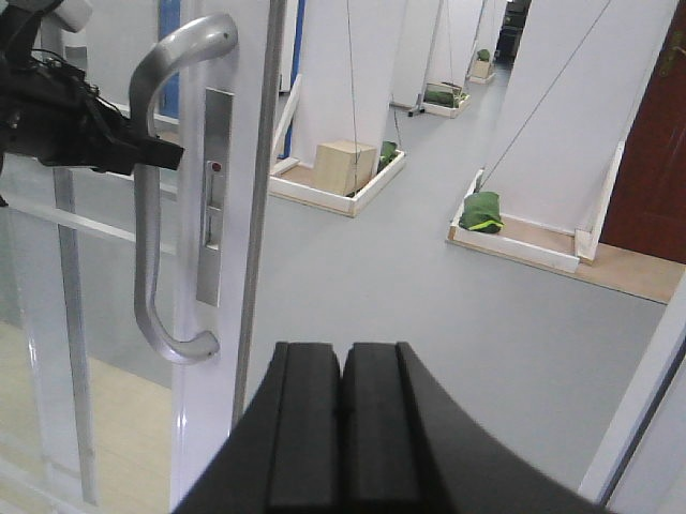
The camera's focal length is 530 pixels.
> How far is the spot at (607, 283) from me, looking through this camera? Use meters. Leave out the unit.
2.575
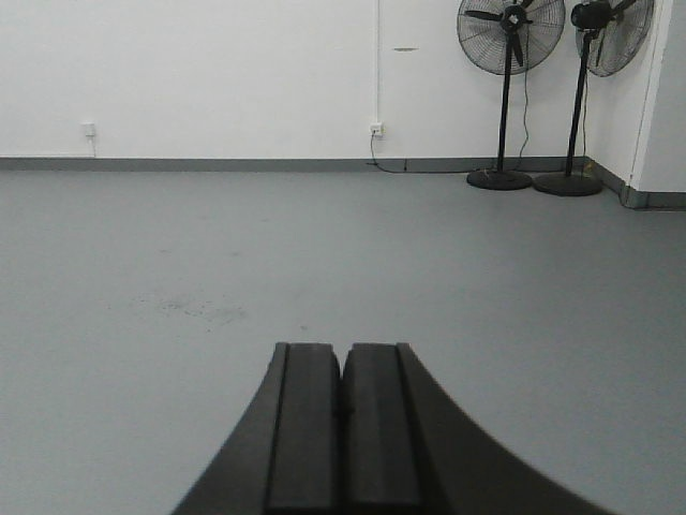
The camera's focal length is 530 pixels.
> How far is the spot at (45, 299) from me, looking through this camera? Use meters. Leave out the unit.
2.092
